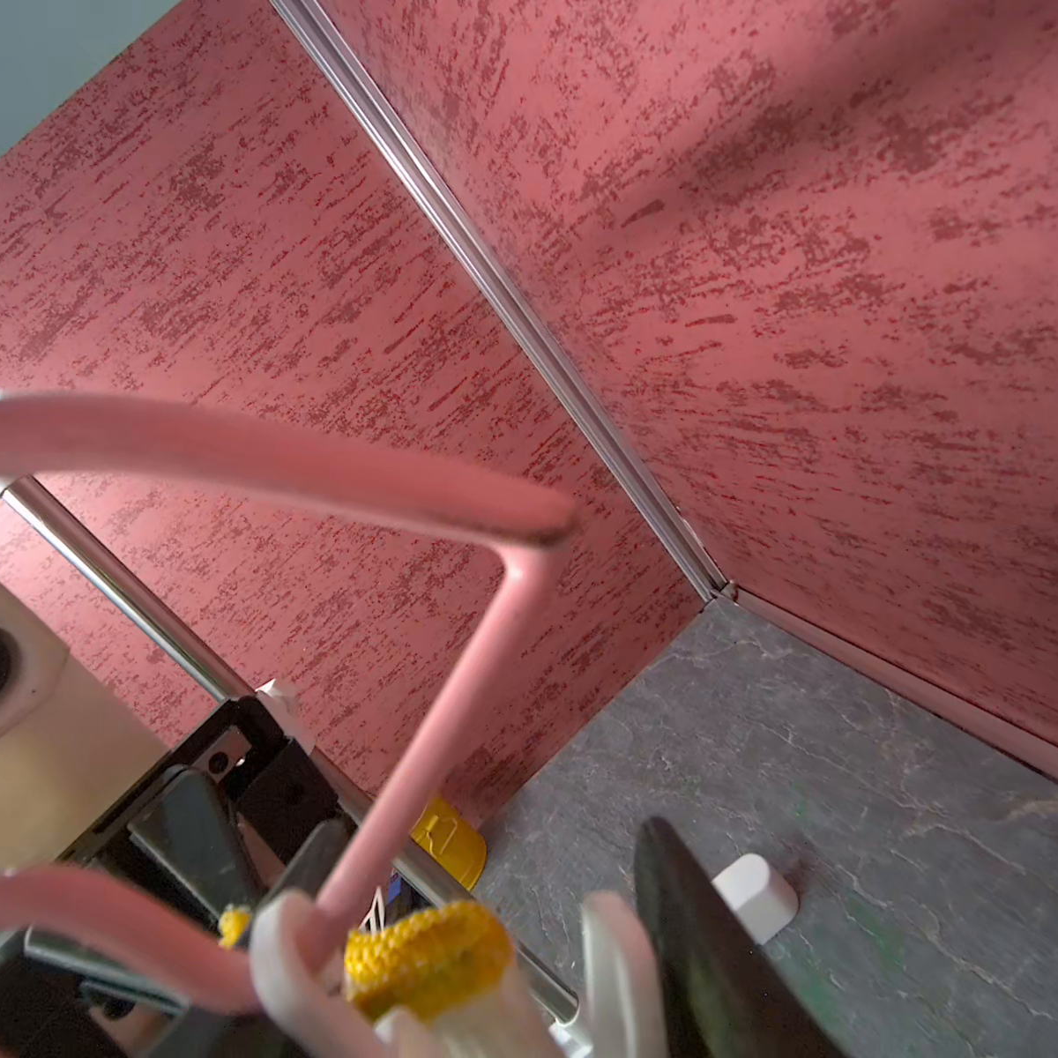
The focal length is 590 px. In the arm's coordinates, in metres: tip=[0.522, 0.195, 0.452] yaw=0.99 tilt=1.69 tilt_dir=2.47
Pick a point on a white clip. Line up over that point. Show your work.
White clip: pixel (279, 955)
Going straight down, the gripper lands at: (493, 855)
Error right in the picture ~ -0.011 m
Error up in the picture ~ -0.025 m
Picture right, in the arm's axes = (cos(yaw), sin(yaw)) = (cos(0.99), sin(0.99)) = (0.549, 0.836)
Picture up, in the arm's axes = (-sin(yaw), cos(yaw)) = (-0.836, 0.549)
Move = error right * picture right + error up * picture up = -0.011 * (0.549, 0.836) + (-0.025) * (-0.836, 0.549) = (0.015, -0.023) m
Target = tip + move = (0.522, 0.195) + (0.015, -0.023) = (0.537, 0.172) m
Distance to move = sqrt(0.015**2 + (-0.023)**2) = 0.027 m
Already lined up (within 0.02 m)? 0.027 >= 0.02, so no
